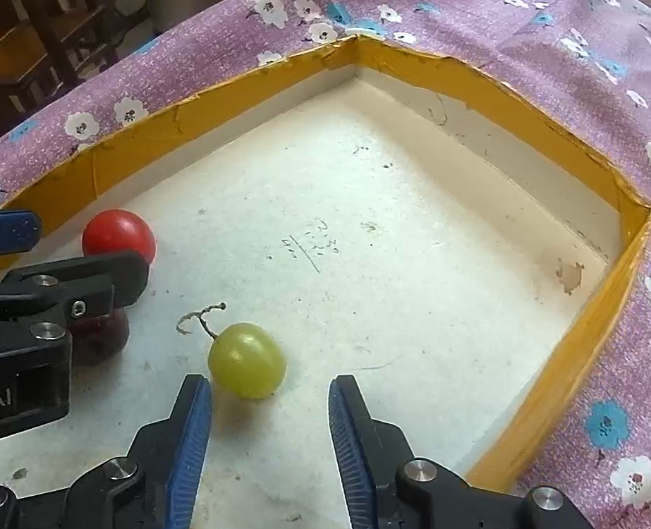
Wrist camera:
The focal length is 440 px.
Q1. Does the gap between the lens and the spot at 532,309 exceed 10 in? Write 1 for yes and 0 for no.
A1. 0

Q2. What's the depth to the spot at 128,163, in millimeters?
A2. The spot at 128,163 sits about 181 mm away.

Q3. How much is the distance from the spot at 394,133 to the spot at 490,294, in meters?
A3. Estimated: 0.099 m.

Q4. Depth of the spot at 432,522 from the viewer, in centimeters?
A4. Around 6.4 cm.

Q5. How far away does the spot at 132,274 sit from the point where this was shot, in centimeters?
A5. Close to 13.1 cm.

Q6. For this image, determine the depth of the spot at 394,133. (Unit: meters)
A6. Depth: 0.220 m.

